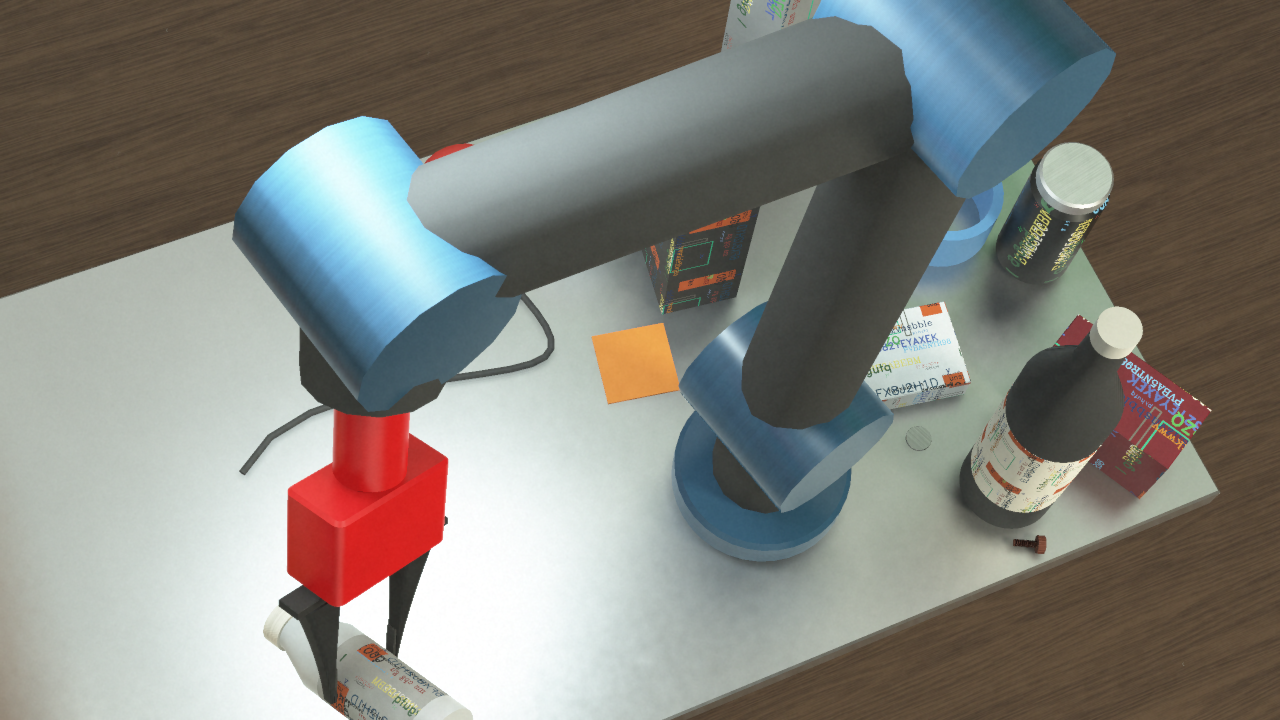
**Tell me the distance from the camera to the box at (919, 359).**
1.51 metres from the camera.

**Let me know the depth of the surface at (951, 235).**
Close to 1.53 metres.

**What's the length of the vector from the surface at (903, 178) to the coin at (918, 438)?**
That's roughly 0.53 metres.

